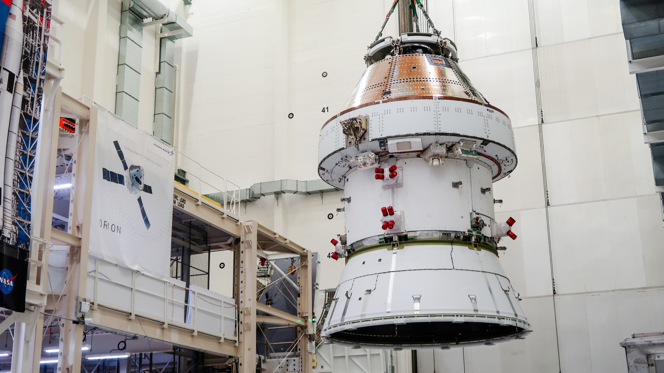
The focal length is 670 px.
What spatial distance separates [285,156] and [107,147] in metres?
12.6

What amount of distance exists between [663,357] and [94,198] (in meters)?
14.0

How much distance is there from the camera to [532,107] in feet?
83.8

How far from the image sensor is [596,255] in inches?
920

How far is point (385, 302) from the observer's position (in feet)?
41.9

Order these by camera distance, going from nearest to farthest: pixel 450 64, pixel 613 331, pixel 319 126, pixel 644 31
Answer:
pixel 644 31 < pixel 450 64 < pixel 613 331 < pixel 319 126

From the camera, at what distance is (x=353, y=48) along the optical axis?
28344mm

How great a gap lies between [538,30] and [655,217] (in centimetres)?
848

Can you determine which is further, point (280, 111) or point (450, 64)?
point (280, 111)

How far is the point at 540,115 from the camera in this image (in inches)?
998

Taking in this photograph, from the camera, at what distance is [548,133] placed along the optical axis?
25.1 metres

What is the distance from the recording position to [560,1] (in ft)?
86.4

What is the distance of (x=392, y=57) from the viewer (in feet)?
50.4

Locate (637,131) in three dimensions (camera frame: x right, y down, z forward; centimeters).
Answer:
(1106, -200, 2414)

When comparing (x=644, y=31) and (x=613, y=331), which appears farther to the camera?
(x=613, y=331)

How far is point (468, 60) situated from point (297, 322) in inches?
498

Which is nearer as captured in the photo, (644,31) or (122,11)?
(644,31)

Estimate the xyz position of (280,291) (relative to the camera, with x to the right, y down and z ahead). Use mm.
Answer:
(-1799, 3668, 23297)

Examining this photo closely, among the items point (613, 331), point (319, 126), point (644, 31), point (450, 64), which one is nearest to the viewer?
point (644, 31)

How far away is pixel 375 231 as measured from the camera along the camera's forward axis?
13672mm

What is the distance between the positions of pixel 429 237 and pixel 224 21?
20738mm

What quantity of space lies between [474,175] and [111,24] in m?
19.0

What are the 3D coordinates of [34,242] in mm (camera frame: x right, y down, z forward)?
(-5738, 1084, 12844)
